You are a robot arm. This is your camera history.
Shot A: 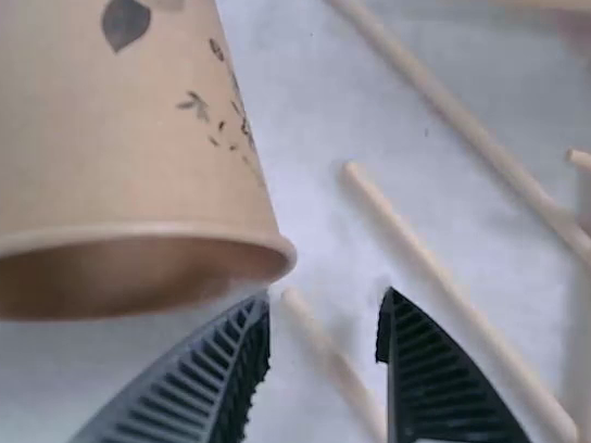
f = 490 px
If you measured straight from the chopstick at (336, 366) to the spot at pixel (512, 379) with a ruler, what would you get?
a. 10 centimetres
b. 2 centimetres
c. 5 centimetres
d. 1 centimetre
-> c
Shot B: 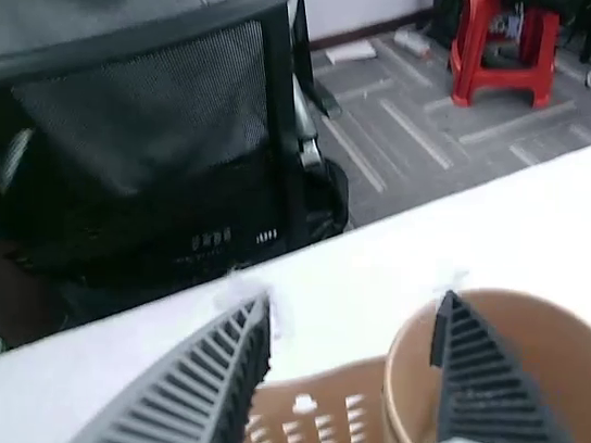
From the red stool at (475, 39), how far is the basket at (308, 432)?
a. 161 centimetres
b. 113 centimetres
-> a
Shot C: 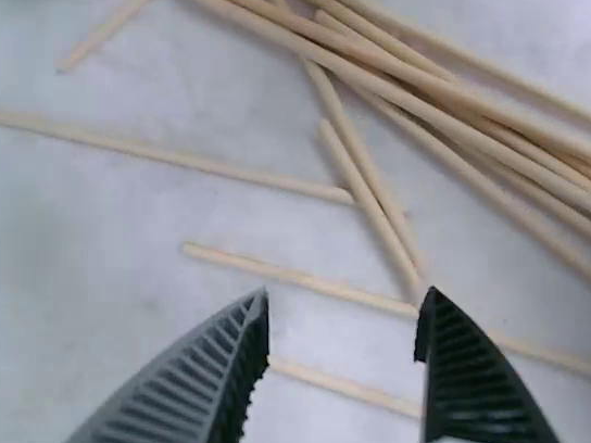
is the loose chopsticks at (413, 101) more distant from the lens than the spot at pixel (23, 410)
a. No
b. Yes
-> a
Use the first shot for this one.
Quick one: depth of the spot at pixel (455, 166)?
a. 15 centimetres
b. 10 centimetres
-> a
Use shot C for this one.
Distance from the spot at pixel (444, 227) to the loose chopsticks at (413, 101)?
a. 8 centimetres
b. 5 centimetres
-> b
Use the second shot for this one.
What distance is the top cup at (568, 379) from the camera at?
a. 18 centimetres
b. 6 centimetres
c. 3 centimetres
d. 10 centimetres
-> a
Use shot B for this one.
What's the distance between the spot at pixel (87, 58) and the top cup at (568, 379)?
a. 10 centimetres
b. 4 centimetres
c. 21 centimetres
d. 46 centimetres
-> d
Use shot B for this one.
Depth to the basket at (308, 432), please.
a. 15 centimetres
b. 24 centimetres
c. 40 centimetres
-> b
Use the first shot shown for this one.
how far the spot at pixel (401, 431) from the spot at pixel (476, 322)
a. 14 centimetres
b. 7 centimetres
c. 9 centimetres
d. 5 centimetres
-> b
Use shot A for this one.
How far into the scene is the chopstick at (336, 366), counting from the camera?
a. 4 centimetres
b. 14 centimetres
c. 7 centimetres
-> b
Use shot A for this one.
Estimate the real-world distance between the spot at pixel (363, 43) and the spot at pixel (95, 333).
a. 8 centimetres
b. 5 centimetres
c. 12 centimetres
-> c
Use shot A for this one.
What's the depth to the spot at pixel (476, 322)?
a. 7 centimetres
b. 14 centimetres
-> b
